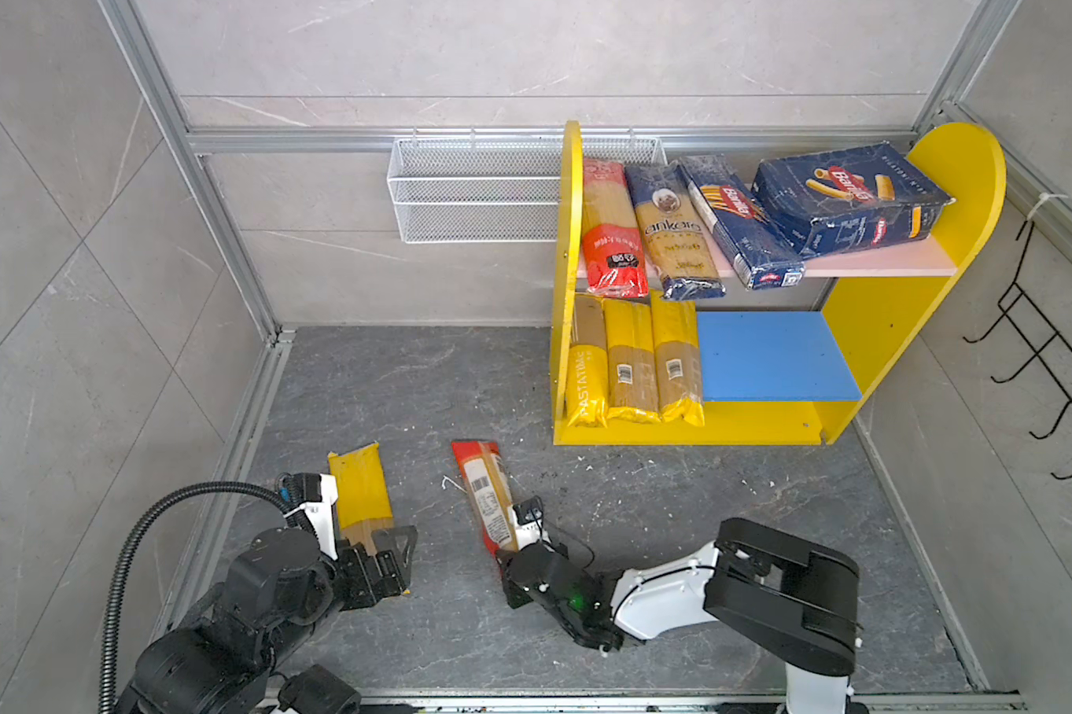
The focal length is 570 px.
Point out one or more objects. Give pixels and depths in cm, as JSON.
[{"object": "blue Barilla spaghetti bag", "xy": [768, 254], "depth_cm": 69.0}, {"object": "blue Barilla rigatoni box", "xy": [856, 197], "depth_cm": 73.1}, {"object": "small tan pasta bag", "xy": [363, 509], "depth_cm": 95.1}, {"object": "red yellow pasta bag", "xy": [615, 264], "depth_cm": 68.2}, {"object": "yellow Pastatime spaghetti bag", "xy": [588, 366], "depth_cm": 92.7}, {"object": "blue yellow spaghetti bag", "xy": [680, 252], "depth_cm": 71.1}]
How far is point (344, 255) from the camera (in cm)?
113.2
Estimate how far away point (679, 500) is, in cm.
97.7
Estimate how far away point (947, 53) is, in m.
0.85
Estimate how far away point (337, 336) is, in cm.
121.5
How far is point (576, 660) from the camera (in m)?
0.81
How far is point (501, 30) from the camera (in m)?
0.81
